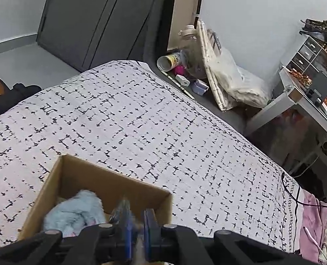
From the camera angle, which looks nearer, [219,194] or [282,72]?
[219,194]

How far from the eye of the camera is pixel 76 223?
253 mm

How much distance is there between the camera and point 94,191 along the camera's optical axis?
31.2 centimetres

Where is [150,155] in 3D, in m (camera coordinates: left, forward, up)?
(0.025, 0.479, -0.044)

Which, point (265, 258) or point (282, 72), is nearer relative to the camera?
point (265, 258)

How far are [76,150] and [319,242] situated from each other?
0.674 meters

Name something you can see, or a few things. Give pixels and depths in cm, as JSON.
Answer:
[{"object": "open cardboard box", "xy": [74, 172], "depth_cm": 29.6}, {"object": "fluffy grey-blue plush", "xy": [76, 211], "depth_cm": 26.0}, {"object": "black-and-white patterned bedspread", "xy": [107, 121], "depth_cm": 49.1}]

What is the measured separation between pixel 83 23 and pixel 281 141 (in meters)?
1.218

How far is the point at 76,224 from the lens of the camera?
25.2 centimetres

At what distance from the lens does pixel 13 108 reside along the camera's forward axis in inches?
15.82

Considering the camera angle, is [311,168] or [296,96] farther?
[311,168]

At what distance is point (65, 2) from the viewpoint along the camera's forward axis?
1.274m

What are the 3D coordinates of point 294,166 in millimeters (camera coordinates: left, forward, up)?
(-606, 1010, -142)

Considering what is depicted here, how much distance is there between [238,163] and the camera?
23.86 inches

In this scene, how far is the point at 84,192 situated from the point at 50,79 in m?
1.172

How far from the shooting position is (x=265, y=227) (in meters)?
0.477

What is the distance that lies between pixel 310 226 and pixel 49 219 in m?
0.681

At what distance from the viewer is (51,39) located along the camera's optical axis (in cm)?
141.7
